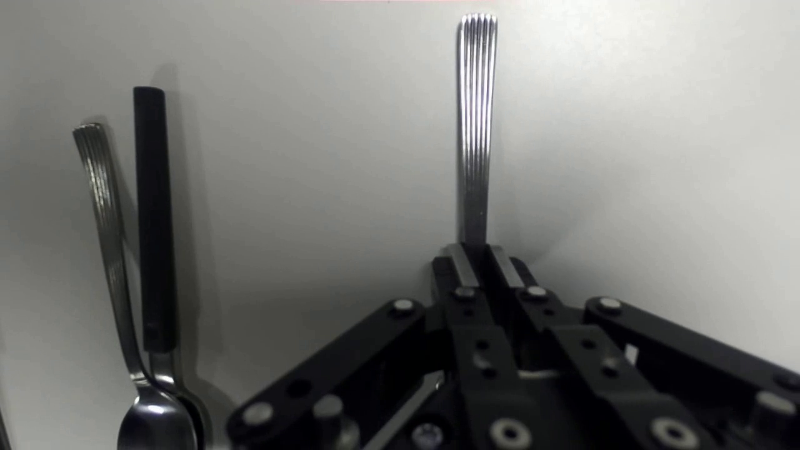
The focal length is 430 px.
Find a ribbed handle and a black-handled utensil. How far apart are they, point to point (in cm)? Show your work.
Ribbed handle: at (476, 113), depth ≈ 16.0 cm
Black-handled utensil: at (152, 219), depth ≈ 17.9 cm
Offset in the image plane ≈ 13.8 cm
Depth offset = 17.9 - 16.0 = 1.9 cm
Distance = √(offset in the image plane² + depth offset²) = √(13.8² + 1.9²) = 13.9 cm
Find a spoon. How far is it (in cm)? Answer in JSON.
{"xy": [156, 424], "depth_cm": 18.8}
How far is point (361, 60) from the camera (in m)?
0.164
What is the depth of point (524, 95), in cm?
15.8
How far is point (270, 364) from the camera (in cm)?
19.2
